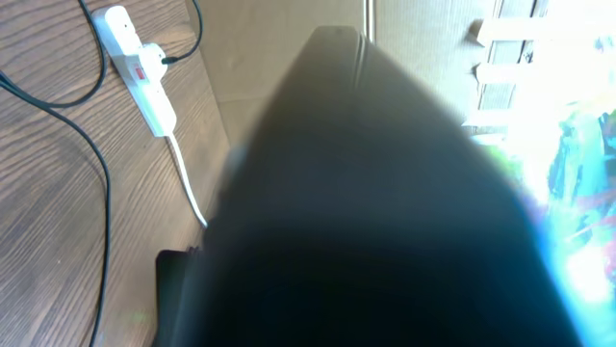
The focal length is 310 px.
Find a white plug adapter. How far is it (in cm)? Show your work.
Location: (136, 57)
Endpoints: (123, 78), (164, 55)
Size in the image = √((164 - 123)² + (78 - 55)²) = 47 px
Physical size ≈ 7.0 cm
Distance = focal length · physical size / size in the image = 310 · 7.0 / 47 = 46.2 cm
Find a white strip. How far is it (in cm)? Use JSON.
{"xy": [171, 140], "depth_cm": 59.5}
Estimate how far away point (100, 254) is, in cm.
39.7
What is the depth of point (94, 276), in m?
0.385
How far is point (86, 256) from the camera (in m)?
0.374
